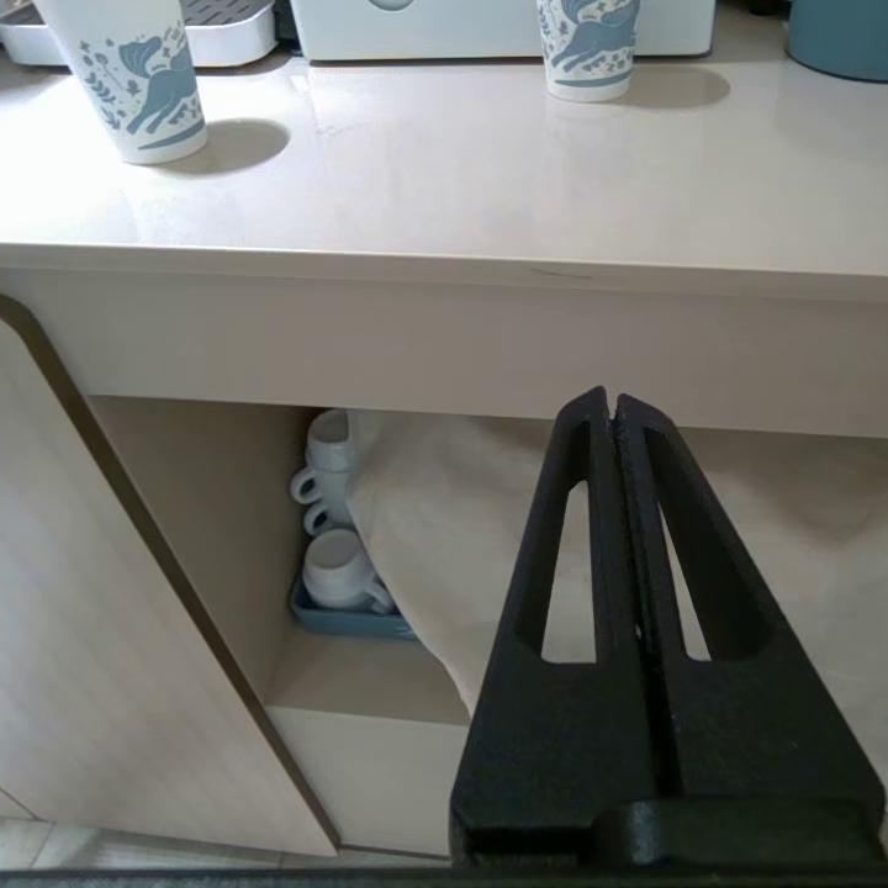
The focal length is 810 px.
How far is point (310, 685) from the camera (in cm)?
75.8
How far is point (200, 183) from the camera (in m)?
0.431
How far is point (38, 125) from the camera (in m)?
0.498
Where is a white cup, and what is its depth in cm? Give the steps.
Location: (341, 581)
Edges: (319, 537), (357, 610)
Size in the image = √((357 − 319)² + (610 − 537)²) = 82 px
Real size ≈ 7.9 cm
Depth = focal length × real size / size in the image = 810 × 7.9 / 82 = 78.0 cm
